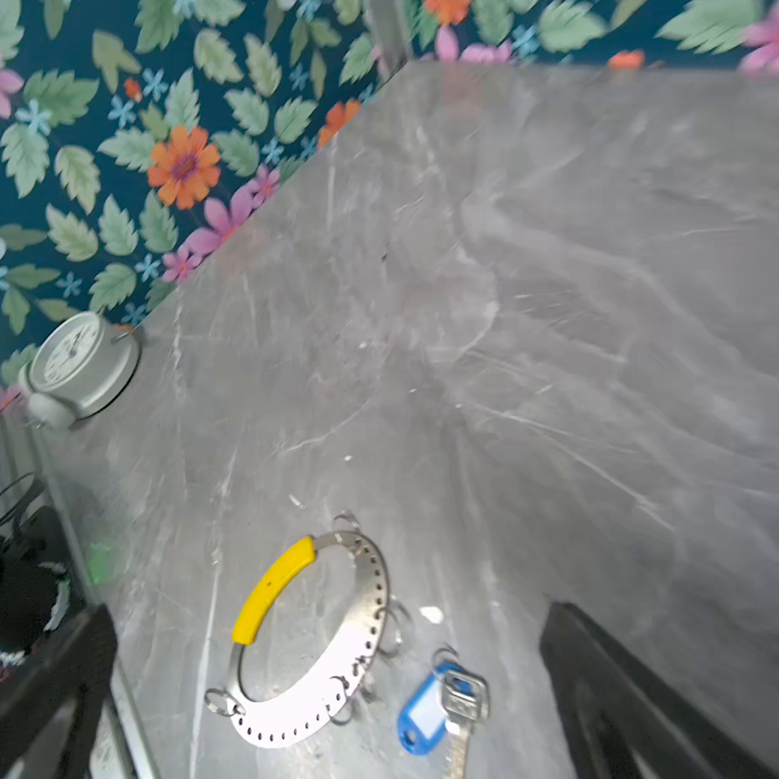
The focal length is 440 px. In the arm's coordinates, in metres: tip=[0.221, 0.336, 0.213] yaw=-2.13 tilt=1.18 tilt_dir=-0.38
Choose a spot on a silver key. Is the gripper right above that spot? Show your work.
Silver key: at (465, 691)
Going straight down, the gripper lands at: (468, 698)
Gap right in the picture ≈ -0.002 m
Gap up in the picture ≈ 0.003 m
Picture right, in the arm's axes = (cos(yaw), sin(yaw)) = (cos(-2.13), sin(-2.13)) = (-0.531, -0.848)
Picture up, in the arm's axes = (-sin(yaw), cos(yaw)) = (0.848, -0.531)
Move = gap right × picture right + gap up × picture up = -0.002 × (-0.531, -0.848) + 0.003 × (0.848, -0.531) = (0.004, 0.000) m
Target = tip + move = (0.221, 0.336) + (0.004, 0.000) = (0.225, 0.336) m
Length of the move = √(0.004² + 0.000²) = 0.004 m
Lined up (within 0.02 m)? 0.004 < 0.02, so yes
